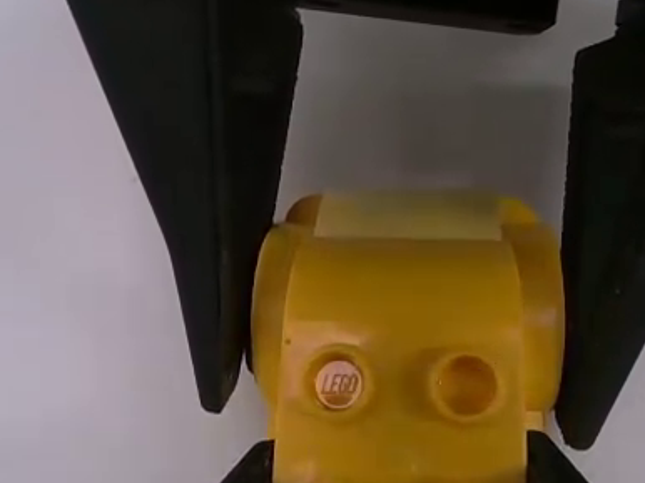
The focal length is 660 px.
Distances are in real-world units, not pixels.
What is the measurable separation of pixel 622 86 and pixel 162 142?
0.07m

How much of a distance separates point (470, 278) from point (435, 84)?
8.3 cm

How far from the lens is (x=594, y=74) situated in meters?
0.11

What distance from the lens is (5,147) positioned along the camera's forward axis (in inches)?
7.03

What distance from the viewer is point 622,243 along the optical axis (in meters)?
0.09

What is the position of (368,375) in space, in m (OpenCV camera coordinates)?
(0.006, 0.017, 0.083)

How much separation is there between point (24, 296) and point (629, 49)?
144mm

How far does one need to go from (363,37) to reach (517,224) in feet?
0.26

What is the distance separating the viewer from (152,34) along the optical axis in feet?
0.27

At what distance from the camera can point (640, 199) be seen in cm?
8.6

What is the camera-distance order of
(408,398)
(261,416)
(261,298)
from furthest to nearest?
1. (261,416)
2. (261,298)
3. (408,398)

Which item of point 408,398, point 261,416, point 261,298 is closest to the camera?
point 408,398

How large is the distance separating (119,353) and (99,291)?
16mm

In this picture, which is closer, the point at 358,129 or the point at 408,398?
the point at 408,398

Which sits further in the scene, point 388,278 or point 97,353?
point 97,353

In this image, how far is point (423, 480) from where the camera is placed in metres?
0.08

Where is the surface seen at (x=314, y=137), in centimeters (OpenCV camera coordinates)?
(-0.1, -2.5, 16.1)

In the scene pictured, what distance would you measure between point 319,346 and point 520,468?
2.9cm

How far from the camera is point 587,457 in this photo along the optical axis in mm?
129

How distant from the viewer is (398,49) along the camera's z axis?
16.3 centimetres

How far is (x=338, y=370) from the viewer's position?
0.09 m

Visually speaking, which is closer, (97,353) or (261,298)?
(261,298)

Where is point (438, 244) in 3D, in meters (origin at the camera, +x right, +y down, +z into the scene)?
(0.017, 0.001, 0.096)
